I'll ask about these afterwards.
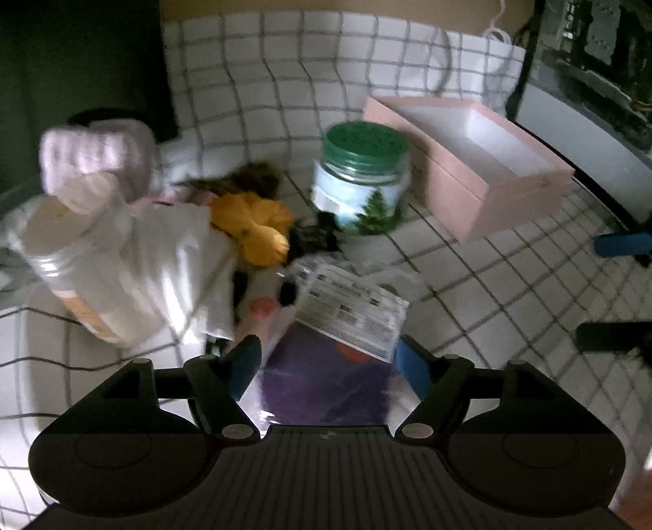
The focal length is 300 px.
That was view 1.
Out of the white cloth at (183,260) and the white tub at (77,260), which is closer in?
the white tub
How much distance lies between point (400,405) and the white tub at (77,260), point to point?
7.9 inches
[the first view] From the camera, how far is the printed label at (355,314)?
5.9 inches
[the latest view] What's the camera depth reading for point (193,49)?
9.9 inches
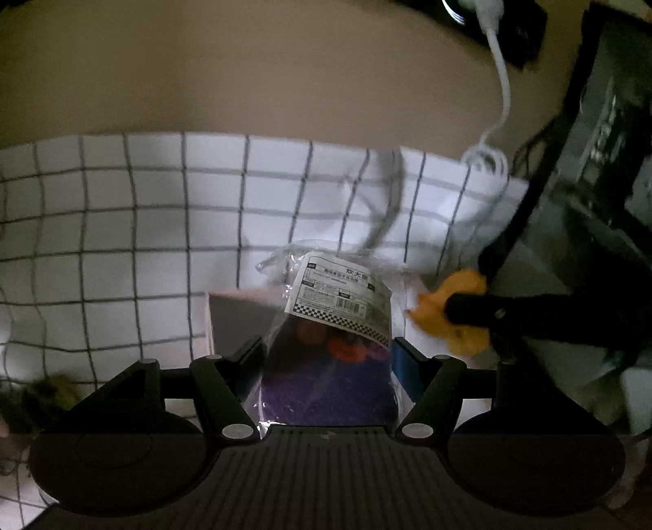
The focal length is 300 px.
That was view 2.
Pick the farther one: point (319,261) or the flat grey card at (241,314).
the flat grey card at (241,314)
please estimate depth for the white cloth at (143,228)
8.6 inches
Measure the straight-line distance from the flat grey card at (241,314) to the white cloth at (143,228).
4.3 inches
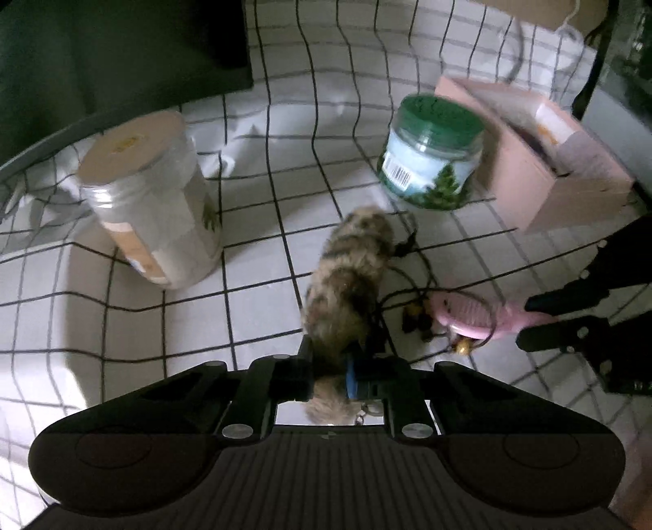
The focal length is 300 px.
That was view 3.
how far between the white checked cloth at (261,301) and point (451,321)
4.8 inches
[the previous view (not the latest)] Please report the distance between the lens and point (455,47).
8.4 inches
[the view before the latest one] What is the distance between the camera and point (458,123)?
10.8 inches
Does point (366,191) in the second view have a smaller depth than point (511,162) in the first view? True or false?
true
